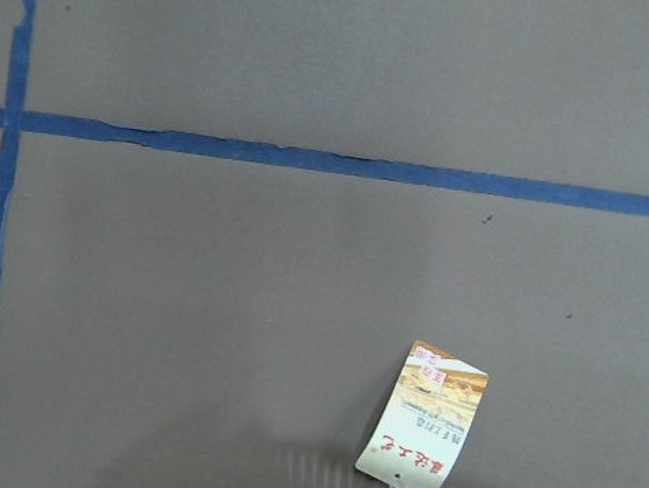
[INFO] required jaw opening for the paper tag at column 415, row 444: 0.042 m.
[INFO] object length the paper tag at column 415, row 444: 0.071 m.
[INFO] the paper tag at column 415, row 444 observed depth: 0.314 m.
